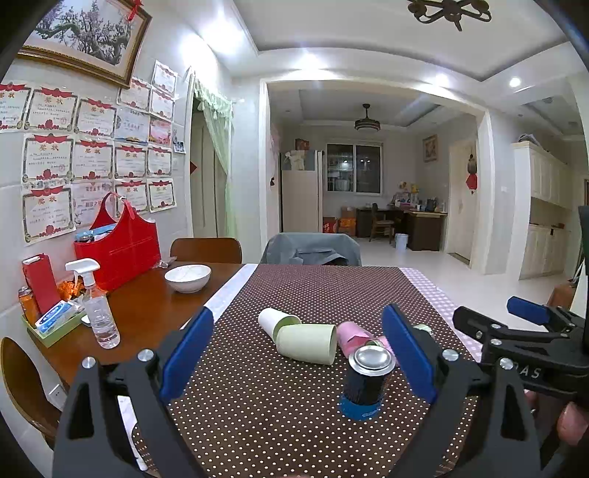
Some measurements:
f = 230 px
Measured from the camera, the grey jacket seen at (x=313, y=252) is 117.6cm away.
Of the spot at (x=146, y=323) and the spot at (x=229, y=221), the one with the larger depth is the spot at (x=229, y=221).
Out of the green curtain seen at (x=221, y=147) and the spot at (x=461, y=177), the one further from the camera is the spot at (x=461, y=177).
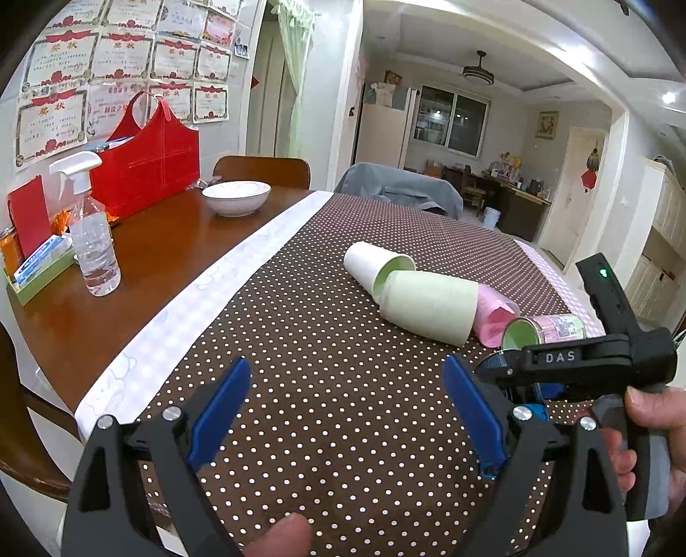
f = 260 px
Measured from the camera, the red bag seen at (x=146, y=167) is 53.2cm away.
Of the pale green cup seen at (x=429, y=306) and the white cup seen at (x=369, y=262), the one with the larger depth is the white cup.
Out of the pink cup seen at (x=493, y=313) and the spot at (x=138, y=387), the one further from the camera is the pink cup seen at (x=493, y=313).
